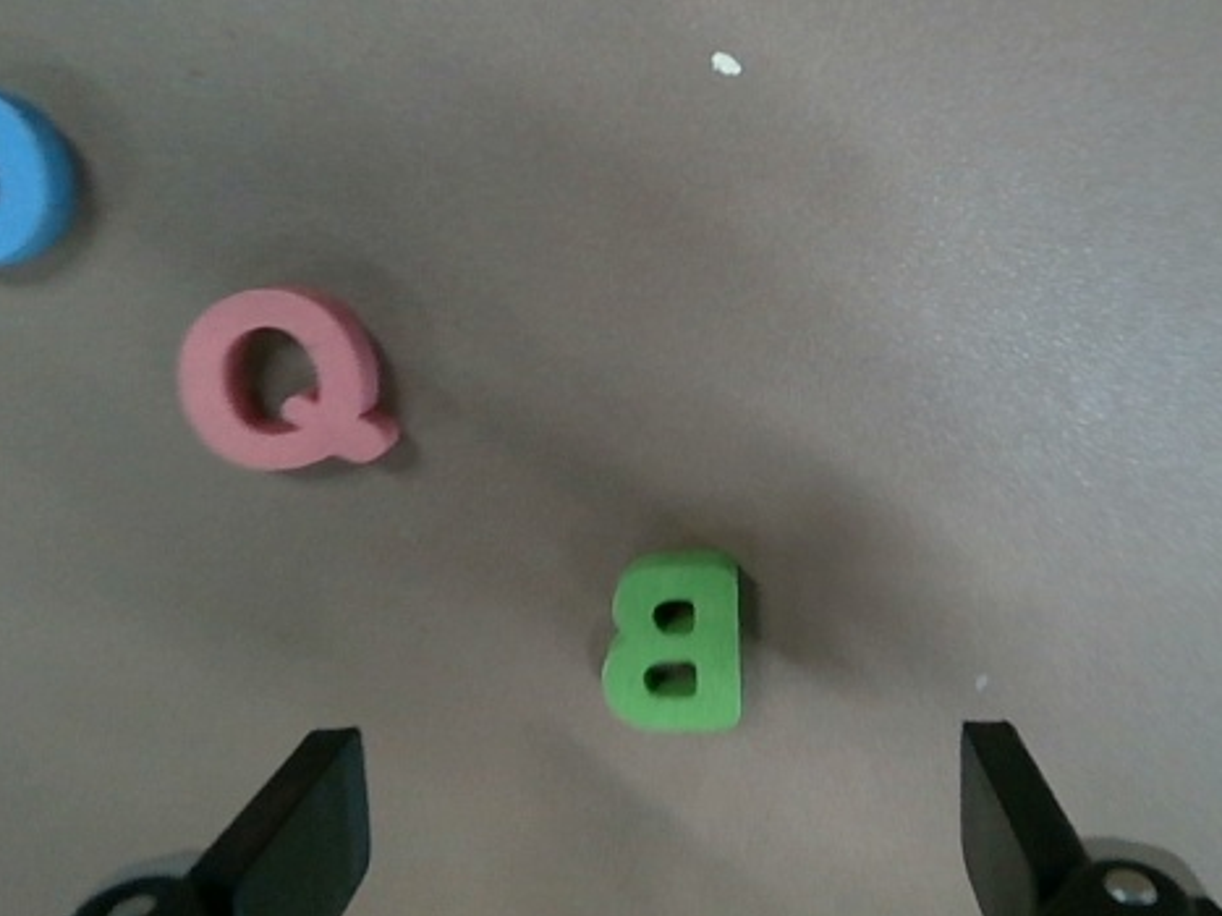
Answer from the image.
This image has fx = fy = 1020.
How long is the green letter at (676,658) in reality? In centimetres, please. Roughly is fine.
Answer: 3
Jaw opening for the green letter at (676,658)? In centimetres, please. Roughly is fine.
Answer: 2
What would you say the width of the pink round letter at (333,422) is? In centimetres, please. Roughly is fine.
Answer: 4
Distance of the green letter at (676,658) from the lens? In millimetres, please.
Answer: 179
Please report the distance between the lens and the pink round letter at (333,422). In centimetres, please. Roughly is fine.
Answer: 18
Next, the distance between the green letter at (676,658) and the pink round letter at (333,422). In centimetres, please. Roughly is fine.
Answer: 7
